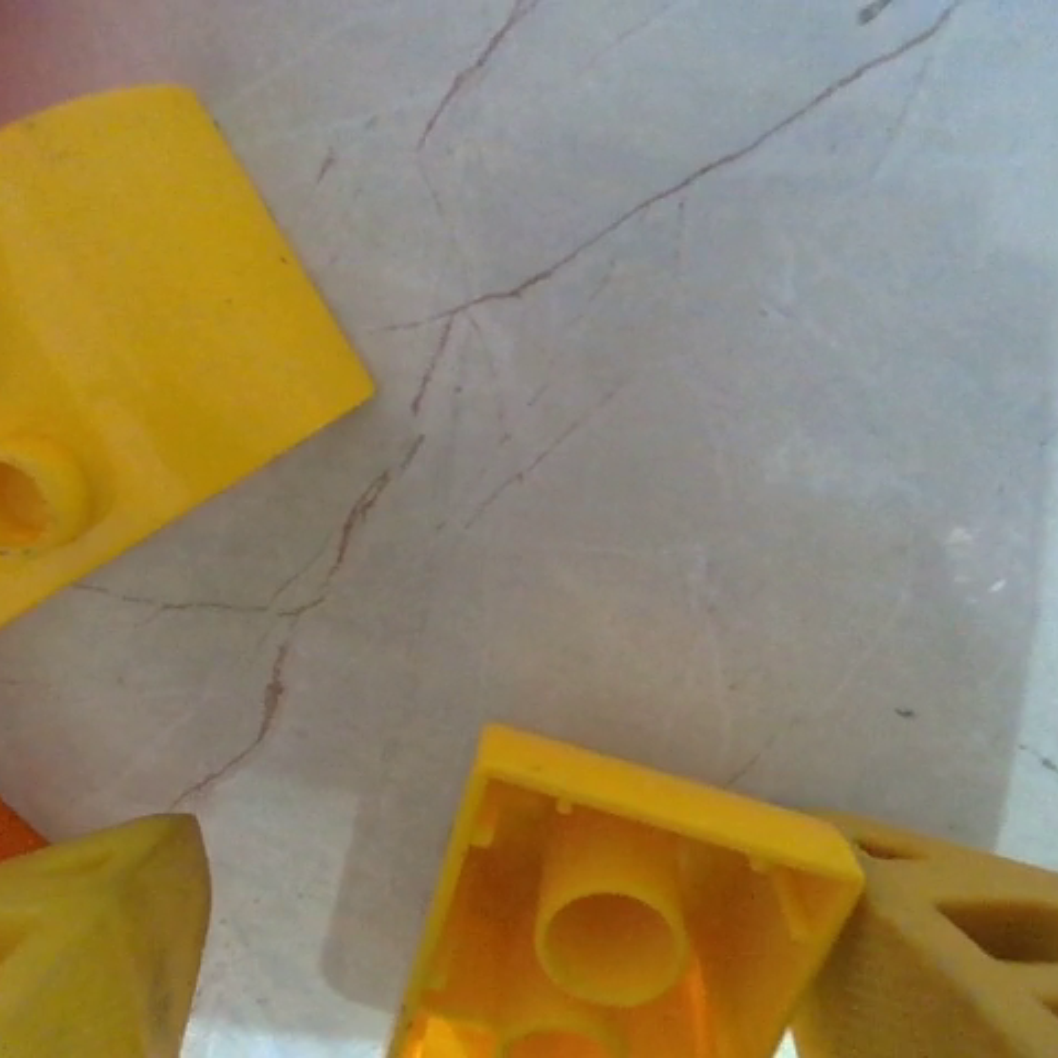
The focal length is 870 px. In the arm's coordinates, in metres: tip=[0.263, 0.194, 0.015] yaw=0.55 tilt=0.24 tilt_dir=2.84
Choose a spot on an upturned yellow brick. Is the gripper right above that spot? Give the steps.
Upturned yellow brick: at (622, 915)
Spot straight below the gripper: (481, 858)
Error right in the image ≈ 0.014 m
Error up in the image ≈ 0.004 m
Image right, in the arm's axes = (cos(yaw), sin(yaw)) = (cos(0.55), sin(0.55)) = (0.853, 0.523)
Image up, in the arm's axes = (-sin(yaw), cos(yaw)) = (-0.523, 0.853)
Move = error right * image right + error up * image up = 0.014 * (0.853, 0.523) + 0.004 * (-0.523, 0.853) = (0.010, 0.011) m
New position = tip + move = (0.263, 0.194) + (0.010, 0.011) = (0.273, 0.205) m
Distance to move = sqrt(0.010^2 + 0.011^2) = 0.015 m
Lined up (within 0.02 m)? 0.015 < 0.02, so yes
